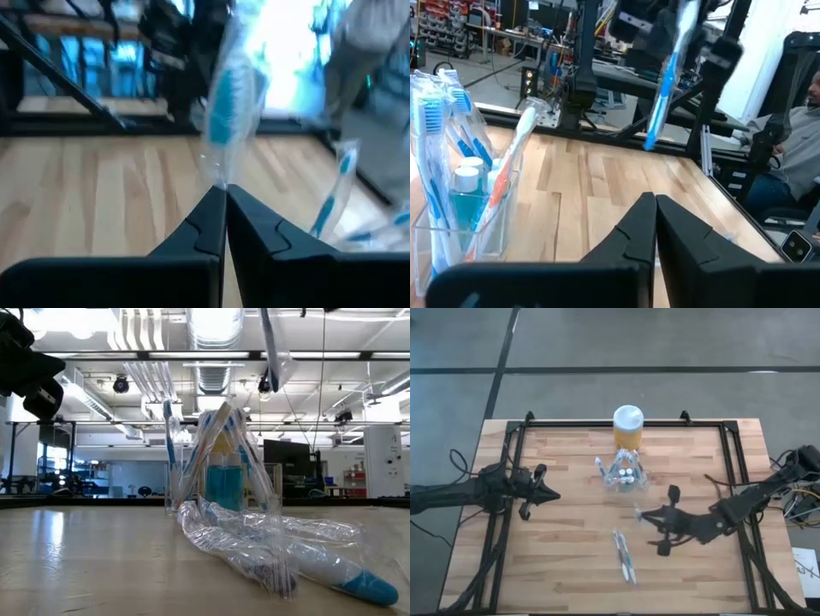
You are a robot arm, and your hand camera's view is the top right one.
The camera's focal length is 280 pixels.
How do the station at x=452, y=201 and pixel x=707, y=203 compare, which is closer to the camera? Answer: The closer one is the station at x=452, y=201.
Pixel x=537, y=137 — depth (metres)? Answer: 0.703 m.
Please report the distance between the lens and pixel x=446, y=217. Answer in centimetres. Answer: Estimated at 26.9 cm.
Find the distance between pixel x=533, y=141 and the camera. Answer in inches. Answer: I'd estimate 26.5 in.
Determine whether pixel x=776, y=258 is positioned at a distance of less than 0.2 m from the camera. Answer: Nope
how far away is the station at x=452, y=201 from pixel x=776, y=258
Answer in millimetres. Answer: The distance is about 477 mm.
